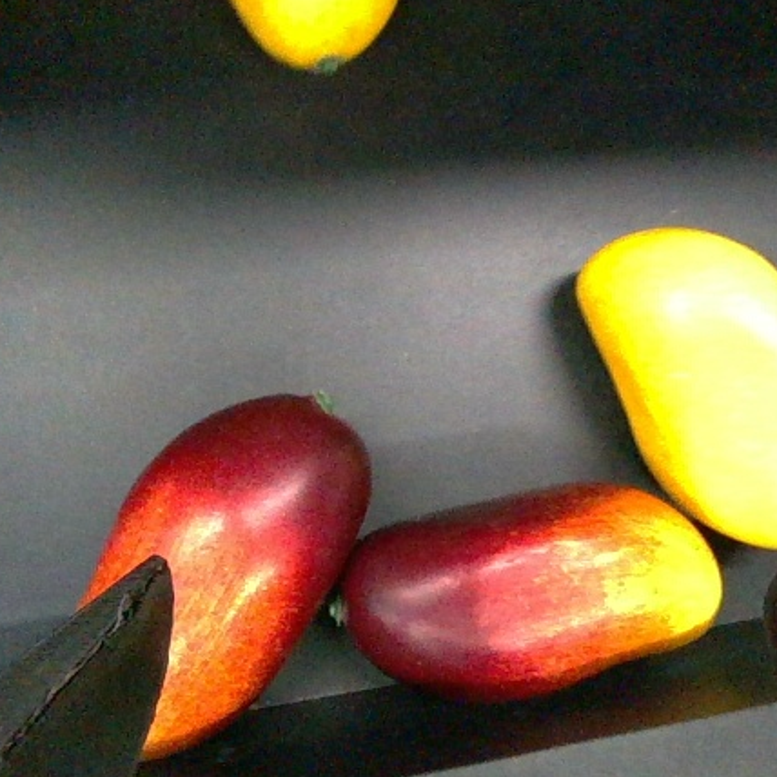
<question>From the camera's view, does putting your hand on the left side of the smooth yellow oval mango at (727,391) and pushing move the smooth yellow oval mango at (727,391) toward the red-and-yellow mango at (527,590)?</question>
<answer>no</answer>
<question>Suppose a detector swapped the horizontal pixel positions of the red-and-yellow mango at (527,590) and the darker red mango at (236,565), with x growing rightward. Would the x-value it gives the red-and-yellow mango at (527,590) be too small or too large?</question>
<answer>too small</answer>
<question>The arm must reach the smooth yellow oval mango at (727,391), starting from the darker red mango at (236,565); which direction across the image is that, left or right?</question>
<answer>right</answer>
